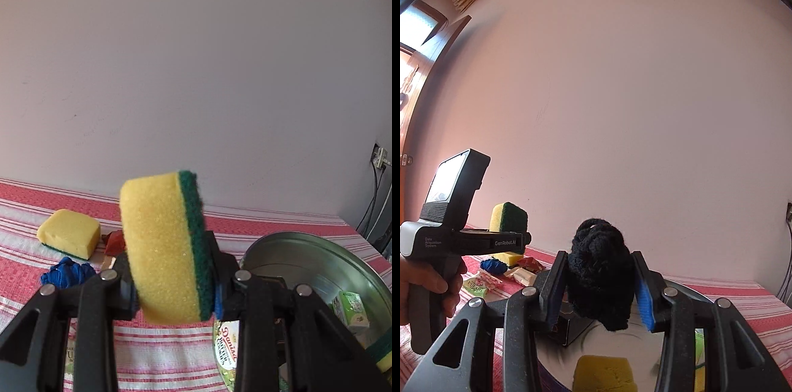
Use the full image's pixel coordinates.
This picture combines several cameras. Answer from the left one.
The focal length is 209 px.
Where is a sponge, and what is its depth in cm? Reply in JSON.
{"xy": [164, 250], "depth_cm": 8.6}
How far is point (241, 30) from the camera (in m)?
0.302
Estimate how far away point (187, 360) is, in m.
0.151
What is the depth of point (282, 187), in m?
0.487
